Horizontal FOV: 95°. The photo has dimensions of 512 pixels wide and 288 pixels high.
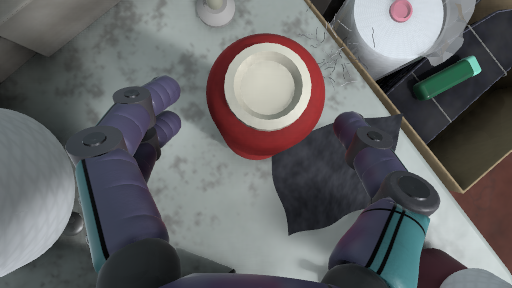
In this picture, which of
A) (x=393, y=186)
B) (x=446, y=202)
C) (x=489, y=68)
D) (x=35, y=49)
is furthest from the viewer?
(x=489, y=68)

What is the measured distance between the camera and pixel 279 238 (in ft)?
0.749

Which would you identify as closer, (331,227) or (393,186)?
(393,186)

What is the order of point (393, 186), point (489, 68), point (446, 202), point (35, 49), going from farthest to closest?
point (489, 68) → point (446, 202) → point (35, 49) → point (393, 186)

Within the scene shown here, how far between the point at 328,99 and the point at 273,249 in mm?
154

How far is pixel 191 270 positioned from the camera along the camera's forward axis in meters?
0.225

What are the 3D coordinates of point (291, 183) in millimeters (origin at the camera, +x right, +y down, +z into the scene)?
(34, 38, 227)

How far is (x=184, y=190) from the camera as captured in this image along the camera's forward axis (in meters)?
0.225

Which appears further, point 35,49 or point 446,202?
point 446,202

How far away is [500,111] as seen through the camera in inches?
15.96

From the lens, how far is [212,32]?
226 mm

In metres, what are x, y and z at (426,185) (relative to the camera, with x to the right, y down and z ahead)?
(0.046, 0.011, 0.064)

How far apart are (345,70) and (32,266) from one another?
0.347 meters

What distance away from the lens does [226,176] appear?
0.226 metres

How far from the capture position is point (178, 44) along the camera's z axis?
0.225m

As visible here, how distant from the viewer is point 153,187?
0.223 metres

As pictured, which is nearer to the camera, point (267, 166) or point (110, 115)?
point (110, 115)

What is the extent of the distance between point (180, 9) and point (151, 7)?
0.027 m

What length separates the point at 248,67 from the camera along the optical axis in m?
0.078

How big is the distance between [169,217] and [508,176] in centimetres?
143.3

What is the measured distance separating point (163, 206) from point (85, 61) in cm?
15.4

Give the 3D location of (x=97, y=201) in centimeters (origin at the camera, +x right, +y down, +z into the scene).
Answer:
(-2.9, 1.1, 4.4)

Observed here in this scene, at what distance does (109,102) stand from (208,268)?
18.2 centimetres
